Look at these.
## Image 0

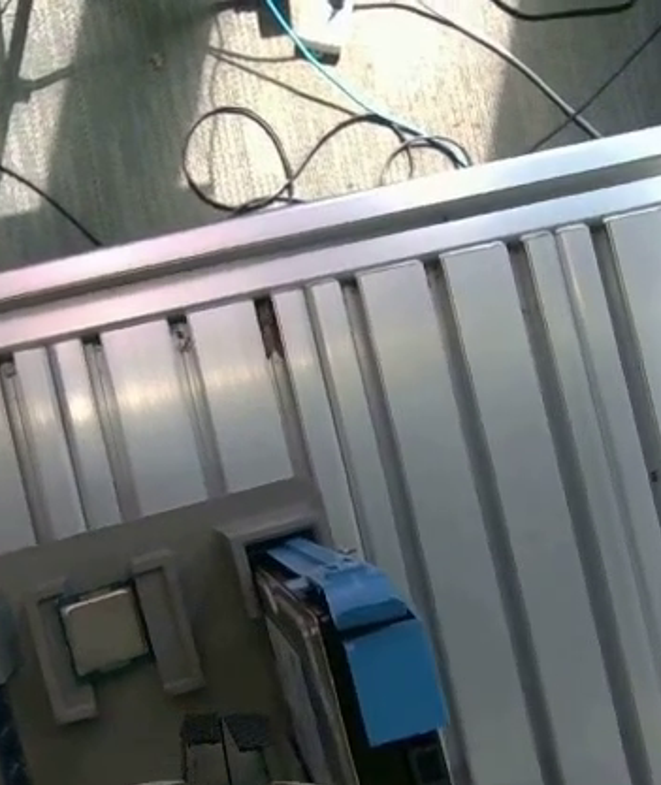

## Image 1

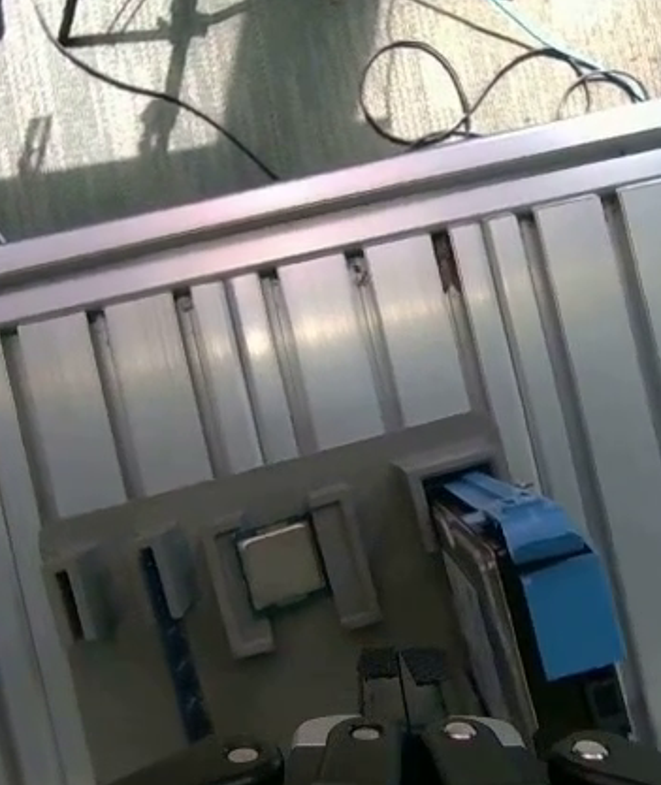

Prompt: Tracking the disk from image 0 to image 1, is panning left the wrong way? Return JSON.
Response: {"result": "yes"}

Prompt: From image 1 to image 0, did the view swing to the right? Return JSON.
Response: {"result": "yes"}

